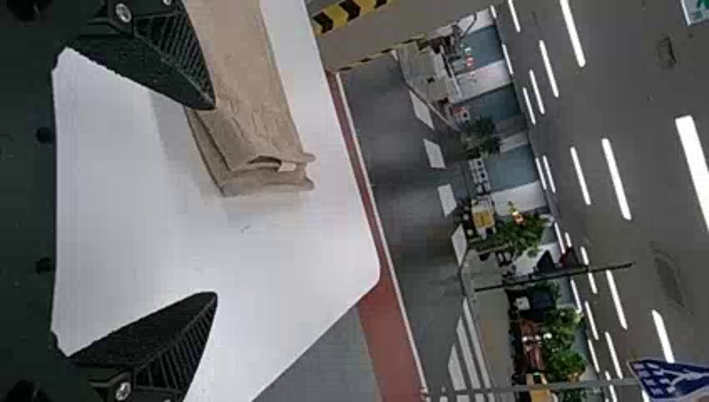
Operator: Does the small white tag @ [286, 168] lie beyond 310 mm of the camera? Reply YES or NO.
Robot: YES.
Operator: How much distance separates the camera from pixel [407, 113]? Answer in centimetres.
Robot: 606.4 cm.
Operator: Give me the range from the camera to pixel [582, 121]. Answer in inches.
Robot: 260.8 in.
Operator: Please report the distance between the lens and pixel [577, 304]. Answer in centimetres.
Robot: 1217.0 cm.
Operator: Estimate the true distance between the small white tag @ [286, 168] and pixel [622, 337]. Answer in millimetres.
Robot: 10028 mm.
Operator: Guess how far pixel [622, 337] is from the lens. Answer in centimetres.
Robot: 792.4 cm.
